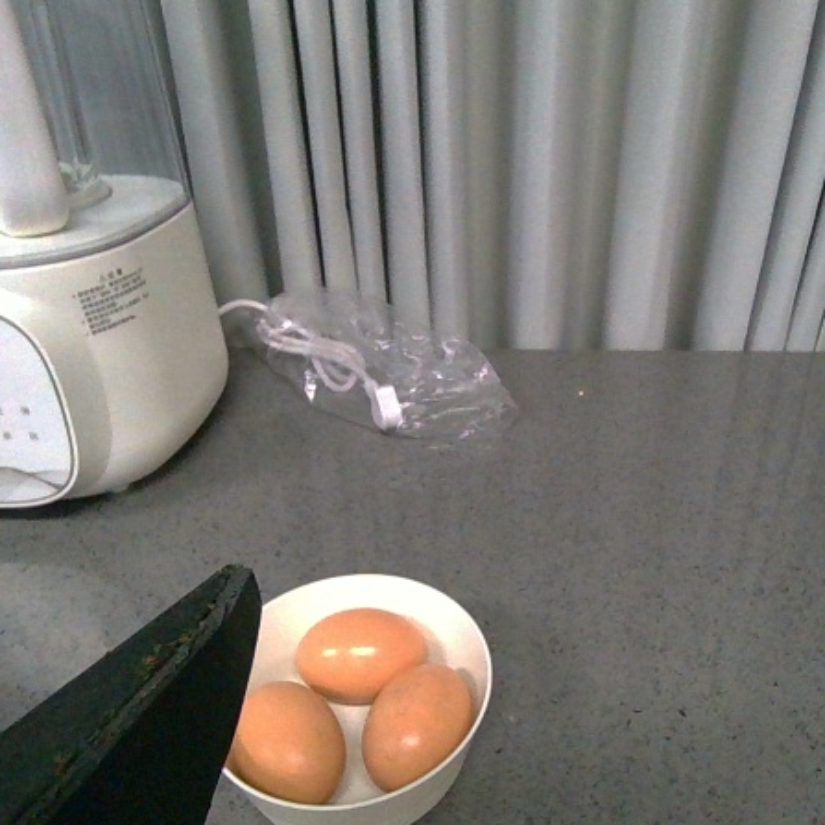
Please estimate the fingertips' distance from the bowl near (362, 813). (Unit: m)
0.201 m.
Lateral offset direction of the top egg relative to the TCP: left or right?
Looks like left.
vertical distance from gripper axis to the top egg (tool frame)? (Unit: m)
Go 0.177 m down.
Along the gripper's forward direction, how far do the fingertips have left to the top egg? (Unit: m)
0.152 m in the pointing direction.
